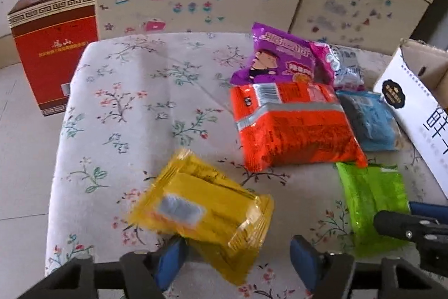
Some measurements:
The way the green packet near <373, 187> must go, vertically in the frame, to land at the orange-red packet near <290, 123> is up.
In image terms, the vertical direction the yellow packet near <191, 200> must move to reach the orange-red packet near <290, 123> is up.
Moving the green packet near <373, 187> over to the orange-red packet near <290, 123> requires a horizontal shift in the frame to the left.
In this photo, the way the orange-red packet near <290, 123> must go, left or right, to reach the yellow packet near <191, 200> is left.
